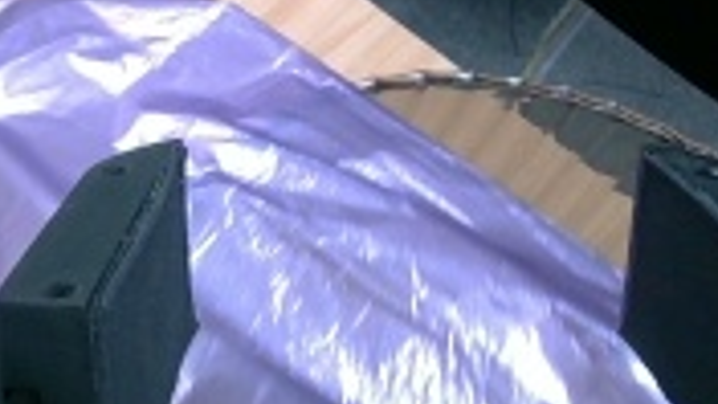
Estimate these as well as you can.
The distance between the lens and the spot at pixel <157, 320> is nine centimetres.
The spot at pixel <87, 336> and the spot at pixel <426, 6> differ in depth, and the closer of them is the spot at pixel <87, 336>.
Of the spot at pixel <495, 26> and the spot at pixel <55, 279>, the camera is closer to the spot at pixel <55, 279>.
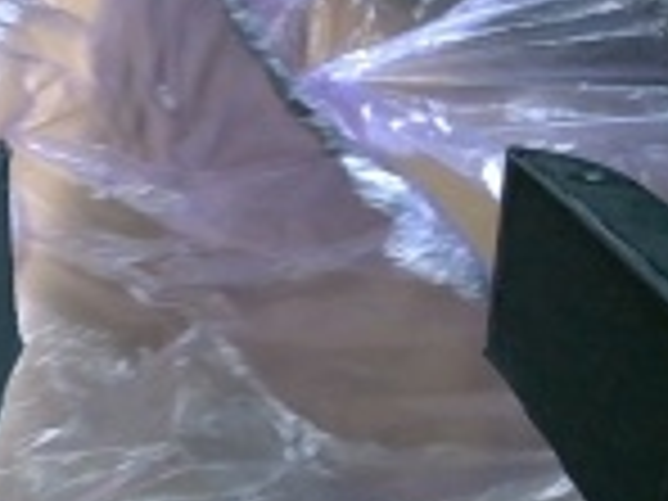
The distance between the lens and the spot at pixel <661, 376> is eight centimetres.
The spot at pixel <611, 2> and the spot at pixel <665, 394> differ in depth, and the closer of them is the spot at pixel <665, 394>.
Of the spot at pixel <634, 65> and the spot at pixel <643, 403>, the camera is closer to the spot at pixel <643, 403>.
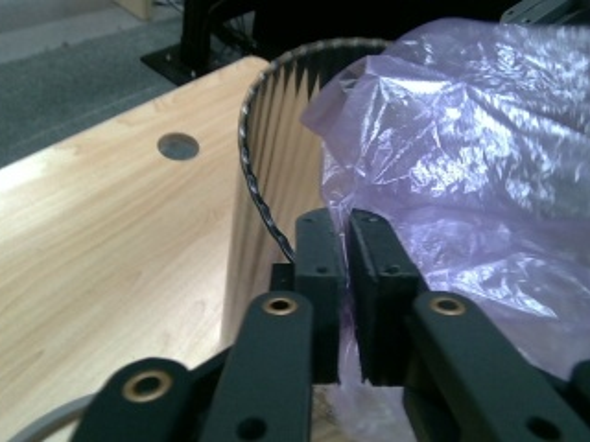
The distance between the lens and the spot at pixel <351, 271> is nine centimetres.
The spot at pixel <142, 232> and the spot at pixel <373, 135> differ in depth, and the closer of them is the spot at pixel <373, 135>.
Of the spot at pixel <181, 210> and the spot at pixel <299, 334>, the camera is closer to the spot at pixel <299, 334>.
